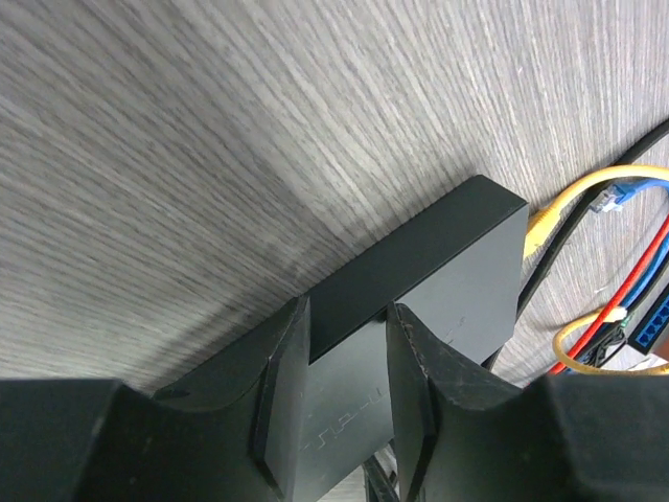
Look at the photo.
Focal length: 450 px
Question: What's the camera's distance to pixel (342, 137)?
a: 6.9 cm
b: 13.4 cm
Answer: b

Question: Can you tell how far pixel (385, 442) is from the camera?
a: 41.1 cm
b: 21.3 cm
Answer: b

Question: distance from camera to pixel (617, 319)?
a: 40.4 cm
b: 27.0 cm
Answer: a

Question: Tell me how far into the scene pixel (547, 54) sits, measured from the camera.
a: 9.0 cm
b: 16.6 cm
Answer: b

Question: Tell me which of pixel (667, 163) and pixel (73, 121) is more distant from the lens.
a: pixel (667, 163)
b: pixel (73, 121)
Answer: a

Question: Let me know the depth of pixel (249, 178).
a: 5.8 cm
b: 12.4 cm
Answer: b

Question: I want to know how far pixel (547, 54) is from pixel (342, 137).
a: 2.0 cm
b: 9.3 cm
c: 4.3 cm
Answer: b

